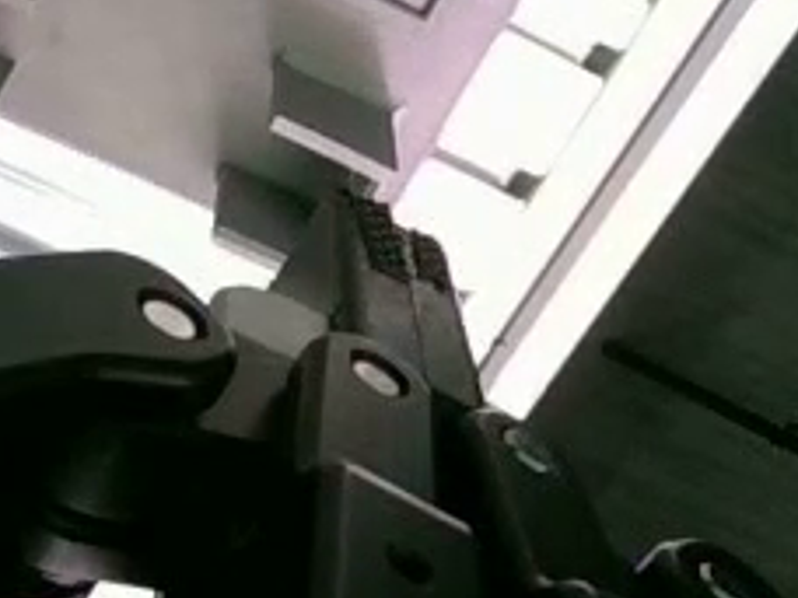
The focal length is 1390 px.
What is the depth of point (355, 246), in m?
0.17
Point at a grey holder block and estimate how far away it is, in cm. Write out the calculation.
Position in the image: (323, 120)
Edge pixels: (275, 97), (396, 151)
Size in the image = sqrt((396 - 275)^2 + (151 - 97)^2) = 133 px
True size ≈ 3.3 cm
Distance from the camera = focal length * true size / size in the image = 1390 * 3.3 / 133 = 34.5 cm
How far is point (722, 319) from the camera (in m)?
1.37
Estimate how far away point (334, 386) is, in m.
0.12
